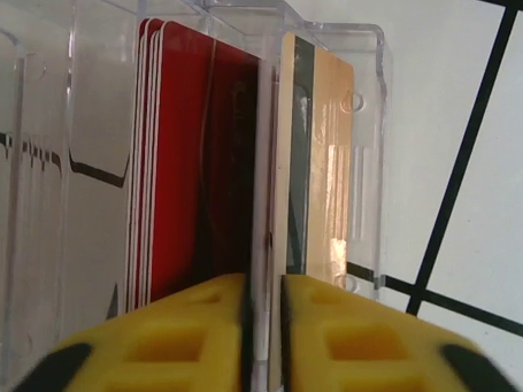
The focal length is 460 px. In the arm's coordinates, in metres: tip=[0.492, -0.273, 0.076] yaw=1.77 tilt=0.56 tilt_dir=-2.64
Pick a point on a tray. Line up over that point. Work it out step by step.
Tray: at (31, 83)
Going straight down, the gripper lands at: (298, 243)
Offset right in the picture ≈ -0.105 m
Offset up in the picture ≈ 0.058 m
Picture right, in the arm's axes = (cos(yaw), sin(yaw)) = (cos(1.77), sin(1.77)) = (-0.198, 0.980)
Picture up, in the arm's axes = (-sin(yaw), cos(yaw)) = (-0.980, -0.198)
Move = offset right × picture right + offset up × picture up = -0.105 × (-0.198, 0.980) + 0.058 × (-0.980, -0.198) = (-0.036, -0.114) m
Goal = tip + move = (0.492, -0.273) + (-0.036, -0.114) = (0.456, -0.387) m
Distance to move = √((-0.036)² + (-0.114)²) = 0.120 m
Lined up already (within 0.02 m)? 0.120 ≥ 0.02, so no
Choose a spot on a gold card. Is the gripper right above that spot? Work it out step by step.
Gold card: at (335, 162)
Going straight down, the gripper lands at: (298, 243)
Offset right in the picture ≈ 0.013 m
Offset up in the picture ≈ 0.027 m
Picture right, in the arm's axes = (cos(yaw), sin(yaw)) = (cos(1.77), sin(1.77)) = (-0.198, 0.980)
Picture up, in the arm's axes = (-sin(yaw), cos(yaw)) = (-0.980, -0.198)
Move = offset right × picture right + offset up × picture up = 0.013 × (-0.198, 0.980) + 0.027 × (-0.980, -0.198) = (-0.029, 0.007) m
Goal = tip + move = (0.492, -0.273) + (-0.029, 0.007) = (0.463, -0.266) m
Distance to move = √((-0.029)² + 0.007²) = 0.030 m
Lined up (within 0.02 m)? 0.030 ≥ 0.02, so no
